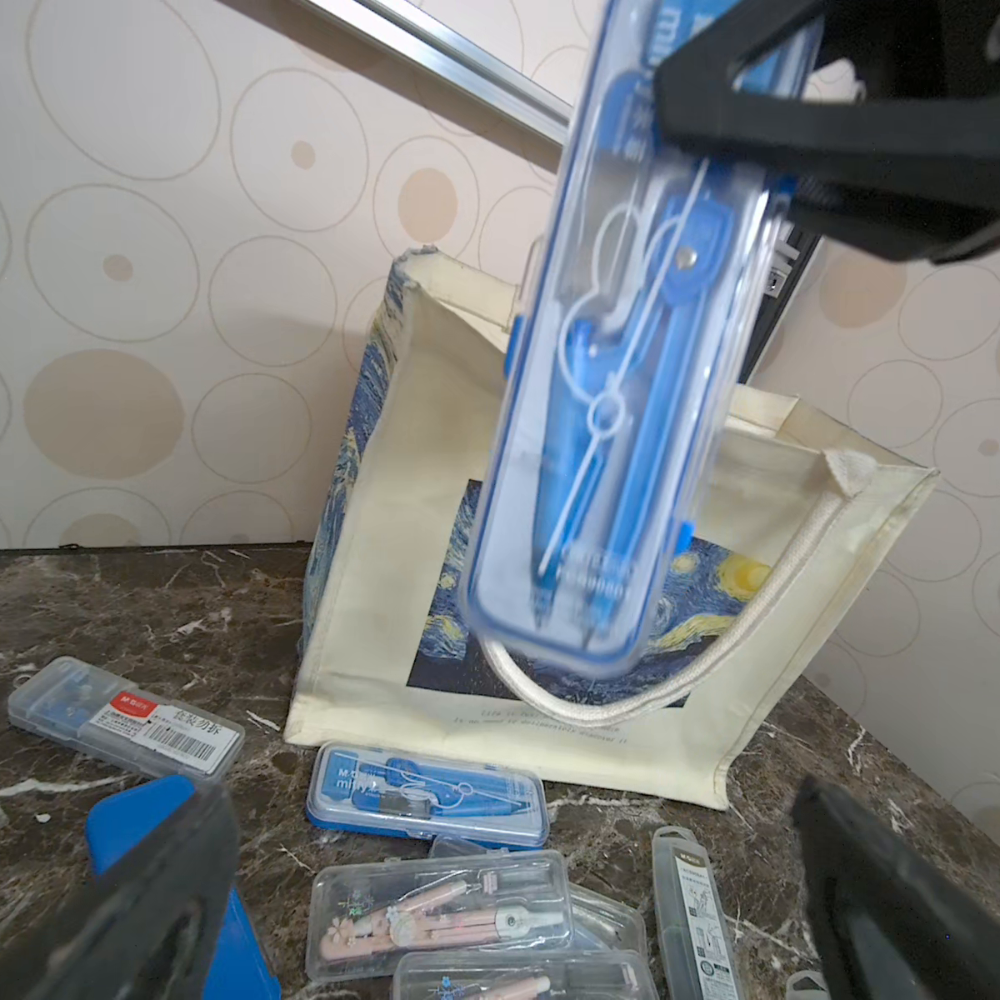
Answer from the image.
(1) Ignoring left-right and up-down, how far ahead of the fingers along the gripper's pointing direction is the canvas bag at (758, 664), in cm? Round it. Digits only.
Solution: 27
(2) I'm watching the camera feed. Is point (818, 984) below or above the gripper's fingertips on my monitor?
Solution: below
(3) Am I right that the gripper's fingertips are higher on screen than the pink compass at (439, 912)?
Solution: yes
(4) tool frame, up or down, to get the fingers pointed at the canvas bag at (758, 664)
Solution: down
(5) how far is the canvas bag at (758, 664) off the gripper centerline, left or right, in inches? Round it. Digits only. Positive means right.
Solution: 7
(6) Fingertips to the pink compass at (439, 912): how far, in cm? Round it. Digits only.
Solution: 25
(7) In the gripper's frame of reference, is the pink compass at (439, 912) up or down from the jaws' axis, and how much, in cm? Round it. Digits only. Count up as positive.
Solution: -23
